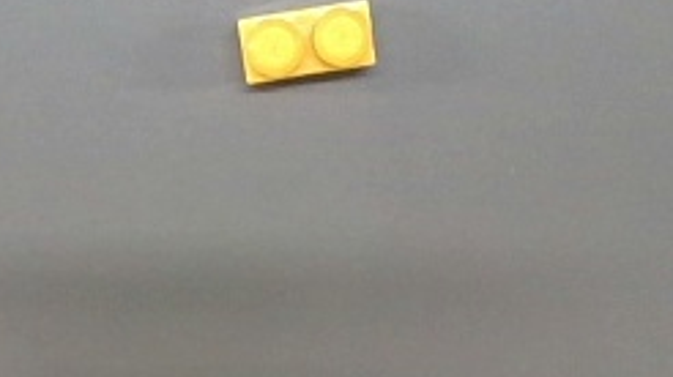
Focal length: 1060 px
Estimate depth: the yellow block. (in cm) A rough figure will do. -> 51
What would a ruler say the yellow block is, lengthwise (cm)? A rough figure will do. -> 6
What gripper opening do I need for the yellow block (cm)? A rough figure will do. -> 3
